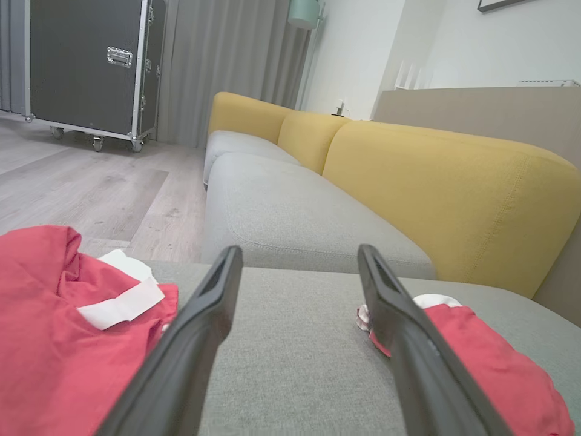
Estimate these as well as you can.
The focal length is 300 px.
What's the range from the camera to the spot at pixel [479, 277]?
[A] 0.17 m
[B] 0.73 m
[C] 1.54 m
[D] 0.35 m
B
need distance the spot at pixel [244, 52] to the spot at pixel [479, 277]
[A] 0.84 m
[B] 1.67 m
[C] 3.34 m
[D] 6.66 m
C
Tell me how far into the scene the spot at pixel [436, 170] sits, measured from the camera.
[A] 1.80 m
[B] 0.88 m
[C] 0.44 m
B
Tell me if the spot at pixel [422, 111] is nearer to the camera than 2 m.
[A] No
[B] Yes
B
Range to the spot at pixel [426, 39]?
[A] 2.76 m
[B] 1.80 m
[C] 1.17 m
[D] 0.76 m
B
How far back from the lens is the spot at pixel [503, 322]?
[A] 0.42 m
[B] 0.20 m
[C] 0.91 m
A
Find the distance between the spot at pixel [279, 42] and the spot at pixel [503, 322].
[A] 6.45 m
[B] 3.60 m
B
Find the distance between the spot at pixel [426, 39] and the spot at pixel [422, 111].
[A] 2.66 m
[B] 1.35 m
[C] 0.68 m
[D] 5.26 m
C
